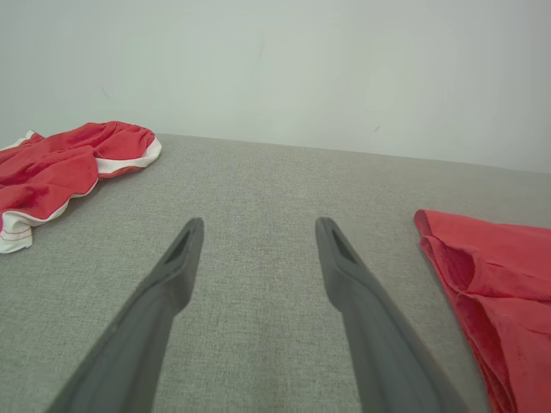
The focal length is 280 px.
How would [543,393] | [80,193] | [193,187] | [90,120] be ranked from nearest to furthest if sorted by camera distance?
[543,393] < [80,193] < [193,187] < [90,120]

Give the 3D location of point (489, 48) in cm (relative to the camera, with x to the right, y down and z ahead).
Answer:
(41.4, -30.6, 55.2)

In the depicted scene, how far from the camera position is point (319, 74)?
1.863 feet

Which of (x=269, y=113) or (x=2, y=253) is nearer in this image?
(x=2, y=253)

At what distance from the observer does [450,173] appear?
1.391 ft

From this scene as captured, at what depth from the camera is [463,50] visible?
1.814 ft

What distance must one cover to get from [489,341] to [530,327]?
39 millimetres

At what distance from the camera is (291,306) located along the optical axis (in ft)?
0.649

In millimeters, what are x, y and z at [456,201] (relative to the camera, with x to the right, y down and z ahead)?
(218, -6, 343)

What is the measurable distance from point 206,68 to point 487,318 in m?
0.581

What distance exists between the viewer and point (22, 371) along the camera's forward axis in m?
0.143

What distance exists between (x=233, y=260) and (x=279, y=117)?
1.487 ft

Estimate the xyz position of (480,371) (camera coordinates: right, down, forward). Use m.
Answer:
(0.135, 0.108, 0.179)

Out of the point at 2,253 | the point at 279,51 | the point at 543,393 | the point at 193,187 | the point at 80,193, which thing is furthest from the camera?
the point at 279,51

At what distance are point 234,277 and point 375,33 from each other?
1.788 feet

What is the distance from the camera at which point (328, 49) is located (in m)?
0.547

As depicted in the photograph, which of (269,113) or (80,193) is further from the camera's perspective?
(269,113)

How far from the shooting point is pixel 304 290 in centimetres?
20.9

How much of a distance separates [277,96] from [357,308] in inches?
22.54

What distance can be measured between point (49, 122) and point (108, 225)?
0.547m

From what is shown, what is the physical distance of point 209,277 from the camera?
0.683 feet

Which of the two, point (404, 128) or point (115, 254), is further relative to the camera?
point (404, 128)

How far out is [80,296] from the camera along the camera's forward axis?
184 millimetres
